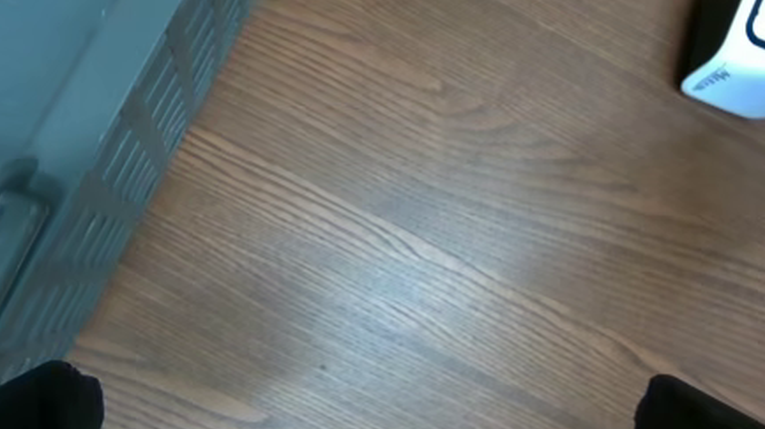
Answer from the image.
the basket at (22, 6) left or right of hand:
Left
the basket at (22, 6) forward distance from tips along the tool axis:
350 millimetres
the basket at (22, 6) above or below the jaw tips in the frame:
Above
